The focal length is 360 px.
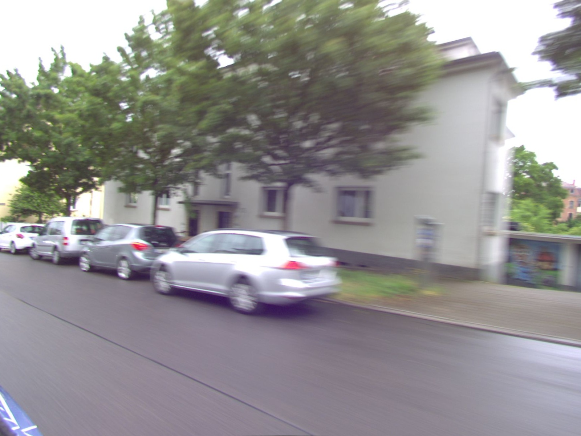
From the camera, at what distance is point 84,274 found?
11.3 meters

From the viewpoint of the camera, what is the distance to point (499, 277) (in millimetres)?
11959

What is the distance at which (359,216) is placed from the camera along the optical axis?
1263 cm

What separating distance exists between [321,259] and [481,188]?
6093 mm

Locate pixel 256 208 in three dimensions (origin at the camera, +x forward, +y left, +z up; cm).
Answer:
(1564, 146, 40)

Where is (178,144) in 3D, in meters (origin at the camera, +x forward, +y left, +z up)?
(15.16, 4.69, 2.99)

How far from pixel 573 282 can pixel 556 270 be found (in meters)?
0.73

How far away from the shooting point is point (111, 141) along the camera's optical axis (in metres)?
14.9

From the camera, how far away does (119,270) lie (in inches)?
403

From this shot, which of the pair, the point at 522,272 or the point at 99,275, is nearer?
the point at 99,275

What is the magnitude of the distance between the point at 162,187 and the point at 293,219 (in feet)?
17.6

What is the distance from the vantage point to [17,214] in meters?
31.0

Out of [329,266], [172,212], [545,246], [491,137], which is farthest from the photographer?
[172,212]

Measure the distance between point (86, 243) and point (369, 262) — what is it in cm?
940

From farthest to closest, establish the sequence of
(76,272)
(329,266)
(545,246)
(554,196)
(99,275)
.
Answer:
1. (554,196)
2. (545,246)
3. (76,272)
4. (99,275)
5. (329,266)

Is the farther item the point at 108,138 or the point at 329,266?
the point at 108,138

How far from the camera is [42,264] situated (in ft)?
46.6

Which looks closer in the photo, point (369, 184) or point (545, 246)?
point (369, 184)

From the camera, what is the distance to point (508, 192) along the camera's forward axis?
12.5 metres

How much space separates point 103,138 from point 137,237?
655 centimetres

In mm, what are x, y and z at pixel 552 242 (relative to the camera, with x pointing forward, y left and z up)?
(15827, -11347, -1026)

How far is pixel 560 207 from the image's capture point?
4694 centimetres

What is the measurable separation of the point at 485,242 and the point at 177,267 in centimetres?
815
